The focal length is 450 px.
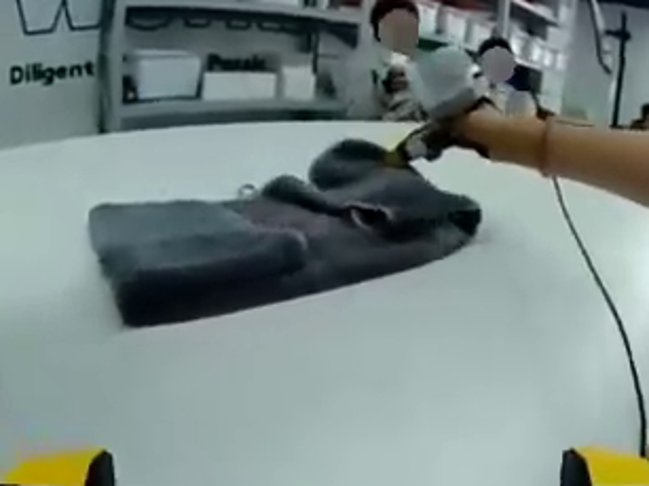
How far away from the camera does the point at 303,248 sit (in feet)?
1.244

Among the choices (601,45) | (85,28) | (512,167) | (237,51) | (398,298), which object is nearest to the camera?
(398,298)

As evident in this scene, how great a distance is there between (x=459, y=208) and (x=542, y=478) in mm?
353

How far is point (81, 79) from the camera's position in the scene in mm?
2264

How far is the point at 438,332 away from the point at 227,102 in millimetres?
2354

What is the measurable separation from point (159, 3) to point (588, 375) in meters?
2.268

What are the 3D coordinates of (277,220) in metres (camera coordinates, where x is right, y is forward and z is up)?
(-0.052, 0.501, 0.025)

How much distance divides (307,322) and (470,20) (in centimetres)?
357.6

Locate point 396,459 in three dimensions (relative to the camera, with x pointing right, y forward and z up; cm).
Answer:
(3.7, 21.1, -11.2)

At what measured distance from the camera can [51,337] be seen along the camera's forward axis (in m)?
0.273

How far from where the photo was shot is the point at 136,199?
560mm

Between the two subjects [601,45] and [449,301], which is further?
[601,45]

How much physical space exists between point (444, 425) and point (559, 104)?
5.310 metres

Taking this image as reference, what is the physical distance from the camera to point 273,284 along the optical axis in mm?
360

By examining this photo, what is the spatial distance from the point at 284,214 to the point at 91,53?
244.4 cm

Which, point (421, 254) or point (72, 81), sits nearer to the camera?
point (421, 254)

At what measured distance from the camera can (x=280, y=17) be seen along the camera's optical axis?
9.367 ft

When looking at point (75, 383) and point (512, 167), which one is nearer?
point (75, 383)

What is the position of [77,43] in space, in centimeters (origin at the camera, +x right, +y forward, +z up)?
(-145.9, 216.7, 118.7)

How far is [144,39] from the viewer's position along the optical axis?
241.1cm

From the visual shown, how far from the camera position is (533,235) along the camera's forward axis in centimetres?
55.7

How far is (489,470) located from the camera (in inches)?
8.00

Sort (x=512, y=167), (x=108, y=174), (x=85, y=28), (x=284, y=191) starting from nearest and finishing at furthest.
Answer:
(x=284, y=191), (x=108, y=174), (x=512, y=167), (x=85, y=28)
